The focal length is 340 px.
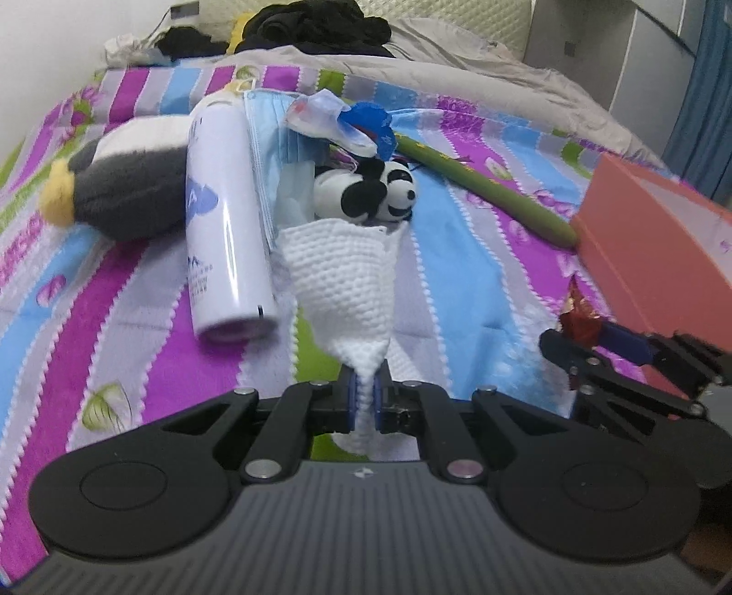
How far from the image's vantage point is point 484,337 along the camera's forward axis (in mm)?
250

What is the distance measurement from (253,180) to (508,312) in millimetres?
239

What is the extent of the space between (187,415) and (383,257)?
4.05 inches

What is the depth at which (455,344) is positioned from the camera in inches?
9.62

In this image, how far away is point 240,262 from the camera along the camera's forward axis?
21.3 centimetres

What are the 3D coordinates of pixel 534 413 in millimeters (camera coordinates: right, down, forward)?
(44, 33, 77)

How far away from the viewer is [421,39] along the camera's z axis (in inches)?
33.75

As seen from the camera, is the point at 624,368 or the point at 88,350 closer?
the point at 88,350

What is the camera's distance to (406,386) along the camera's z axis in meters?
0.105

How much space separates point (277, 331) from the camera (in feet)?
0.788

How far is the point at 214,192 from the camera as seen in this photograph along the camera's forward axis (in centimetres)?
22.7

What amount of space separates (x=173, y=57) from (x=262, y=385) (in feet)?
5.641

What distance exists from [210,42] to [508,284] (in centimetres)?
186.3

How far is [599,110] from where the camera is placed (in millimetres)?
850

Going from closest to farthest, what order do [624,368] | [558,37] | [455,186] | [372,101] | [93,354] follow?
[93,354] → [624,368] → [455,186] → [372,101] → [558,37]

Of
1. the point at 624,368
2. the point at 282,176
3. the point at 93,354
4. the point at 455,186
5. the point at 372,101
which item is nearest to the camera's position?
the point at 93,354

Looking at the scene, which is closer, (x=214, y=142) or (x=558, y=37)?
(x=214, y=142)

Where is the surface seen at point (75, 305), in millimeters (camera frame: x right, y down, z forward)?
(-261, 16, 226)

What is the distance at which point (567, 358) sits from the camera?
0.160 m

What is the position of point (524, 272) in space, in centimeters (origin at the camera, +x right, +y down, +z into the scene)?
(16.2, -1.6, 32.1)

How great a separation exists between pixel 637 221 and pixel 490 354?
206mm

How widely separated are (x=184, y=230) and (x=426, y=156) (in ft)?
1.045

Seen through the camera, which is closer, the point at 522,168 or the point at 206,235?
the point at 206,235
